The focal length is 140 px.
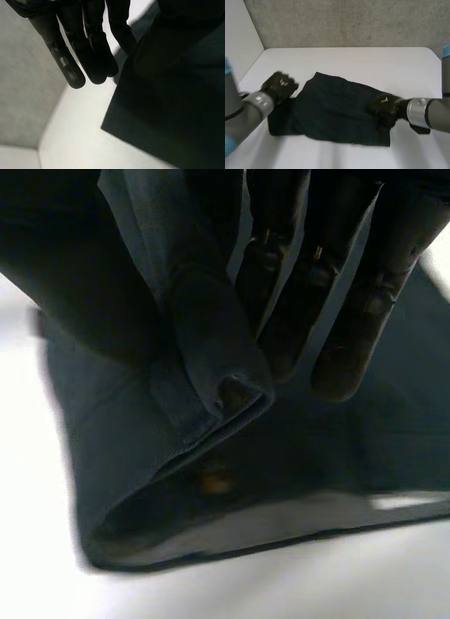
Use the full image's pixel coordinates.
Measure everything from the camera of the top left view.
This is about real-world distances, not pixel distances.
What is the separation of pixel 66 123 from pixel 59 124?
0.160 feet

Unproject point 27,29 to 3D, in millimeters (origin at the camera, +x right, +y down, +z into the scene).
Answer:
(-353, -234, 564)

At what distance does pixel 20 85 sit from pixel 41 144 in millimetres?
278

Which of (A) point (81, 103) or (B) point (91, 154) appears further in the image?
(A) point (81, 103)

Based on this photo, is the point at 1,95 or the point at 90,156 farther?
the point at 1,95

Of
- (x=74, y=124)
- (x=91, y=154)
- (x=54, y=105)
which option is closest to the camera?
(x=91, y=154)

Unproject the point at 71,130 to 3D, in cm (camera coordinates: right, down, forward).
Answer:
(-15.8, 17.3, 52.7)

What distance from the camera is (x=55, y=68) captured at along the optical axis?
2.129ft

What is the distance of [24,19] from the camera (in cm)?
55.7

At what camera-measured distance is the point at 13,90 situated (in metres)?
0.57

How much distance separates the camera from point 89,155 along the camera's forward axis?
0.43 m

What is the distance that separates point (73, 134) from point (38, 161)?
211mm

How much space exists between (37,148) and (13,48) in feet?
1.48

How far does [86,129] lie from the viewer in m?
0.49

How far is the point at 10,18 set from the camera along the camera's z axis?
53.0 centimetres

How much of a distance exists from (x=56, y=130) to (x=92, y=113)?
0.21 metres

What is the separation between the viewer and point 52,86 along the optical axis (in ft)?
2.15

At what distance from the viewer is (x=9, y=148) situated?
1.888ft

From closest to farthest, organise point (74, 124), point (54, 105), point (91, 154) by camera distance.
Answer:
1. point (91, 154)
2. point (74, 124)
3. point (54, 105)

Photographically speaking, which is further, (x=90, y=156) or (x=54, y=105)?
(x=54, y=105)

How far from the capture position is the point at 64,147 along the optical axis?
1.670ft

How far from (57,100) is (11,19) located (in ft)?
1.24

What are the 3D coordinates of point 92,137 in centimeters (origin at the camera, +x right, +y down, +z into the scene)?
(-6.5, 17.1, 45.4)
